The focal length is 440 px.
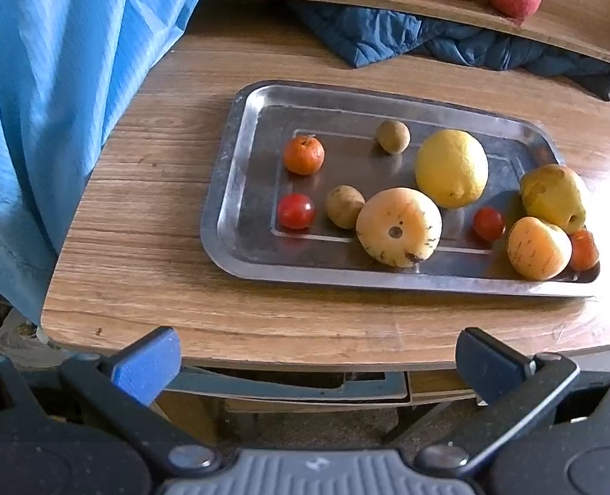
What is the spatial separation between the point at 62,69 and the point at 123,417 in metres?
0.31

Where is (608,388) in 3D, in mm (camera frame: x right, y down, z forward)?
(70, 34, 78)

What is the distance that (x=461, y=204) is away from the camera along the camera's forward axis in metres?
0.29

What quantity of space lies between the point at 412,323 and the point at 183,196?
177 mm

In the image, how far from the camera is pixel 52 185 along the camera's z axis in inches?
12.96

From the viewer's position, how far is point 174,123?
34.2 cm

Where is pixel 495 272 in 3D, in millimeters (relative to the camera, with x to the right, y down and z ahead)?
(134, 19, 283)

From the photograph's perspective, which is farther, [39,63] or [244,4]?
[244,4]

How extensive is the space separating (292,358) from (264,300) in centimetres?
4.0

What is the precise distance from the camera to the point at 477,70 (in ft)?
1.50

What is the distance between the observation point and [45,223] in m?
0.36

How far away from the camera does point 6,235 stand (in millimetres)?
326

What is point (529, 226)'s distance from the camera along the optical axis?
0.26 m

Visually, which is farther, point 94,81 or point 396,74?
point 396,74

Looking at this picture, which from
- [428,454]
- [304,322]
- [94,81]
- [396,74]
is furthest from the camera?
[396,74]

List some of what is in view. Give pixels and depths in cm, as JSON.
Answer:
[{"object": "small orange", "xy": [584, 249], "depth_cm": 27.4}]

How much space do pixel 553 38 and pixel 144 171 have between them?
48.0cm

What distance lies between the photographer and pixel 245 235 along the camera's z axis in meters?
0.28
